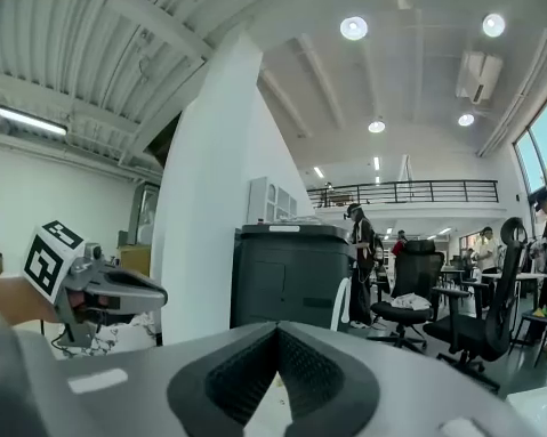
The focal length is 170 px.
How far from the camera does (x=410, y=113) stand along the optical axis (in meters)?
3.816

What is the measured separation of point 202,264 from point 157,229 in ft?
2.773

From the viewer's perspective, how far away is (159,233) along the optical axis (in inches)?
44.90

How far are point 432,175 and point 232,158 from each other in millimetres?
5582

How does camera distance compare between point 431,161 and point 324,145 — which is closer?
point 431,161

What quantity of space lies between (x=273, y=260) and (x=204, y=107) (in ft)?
2.407

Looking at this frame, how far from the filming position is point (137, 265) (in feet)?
3.547

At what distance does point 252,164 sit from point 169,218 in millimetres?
1657

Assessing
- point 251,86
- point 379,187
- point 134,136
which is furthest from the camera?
point 379,187

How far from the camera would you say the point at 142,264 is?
1.109m

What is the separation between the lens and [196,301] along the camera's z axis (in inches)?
21.37

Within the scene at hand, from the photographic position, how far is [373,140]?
479.6 centimetres

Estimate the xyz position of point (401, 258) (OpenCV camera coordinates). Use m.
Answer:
(1.302, 0.382, 1.463)

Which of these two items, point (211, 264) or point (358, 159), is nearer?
point (211, 264)

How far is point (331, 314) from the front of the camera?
568 mm

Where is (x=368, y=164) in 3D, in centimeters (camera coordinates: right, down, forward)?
(322.3, -189.9, 536.9)

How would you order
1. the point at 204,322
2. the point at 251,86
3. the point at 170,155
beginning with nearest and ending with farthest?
the point at 204,322, the point at 251,86, the point at 170,155

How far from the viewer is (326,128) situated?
5369 millimetres

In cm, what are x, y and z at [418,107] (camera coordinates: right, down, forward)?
(395.9, -320.4, 350.5)

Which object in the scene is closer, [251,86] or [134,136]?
[251,86]

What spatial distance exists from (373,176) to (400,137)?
166.9 centimetres

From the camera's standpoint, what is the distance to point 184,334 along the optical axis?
481 millimetres

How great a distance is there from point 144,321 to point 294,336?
83.6cm
